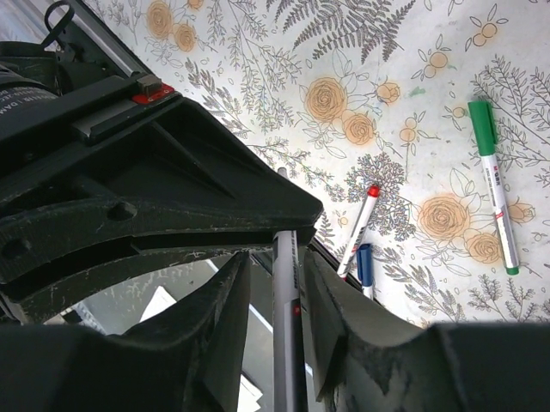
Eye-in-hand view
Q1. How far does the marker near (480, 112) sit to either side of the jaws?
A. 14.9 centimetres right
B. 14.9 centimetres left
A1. A

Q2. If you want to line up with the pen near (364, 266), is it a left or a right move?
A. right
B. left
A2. A

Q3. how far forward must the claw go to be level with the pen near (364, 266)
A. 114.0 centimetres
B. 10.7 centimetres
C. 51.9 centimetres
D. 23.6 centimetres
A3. B

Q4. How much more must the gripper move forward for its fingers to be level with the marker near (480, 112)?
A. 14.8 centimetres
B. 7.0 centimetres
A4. A

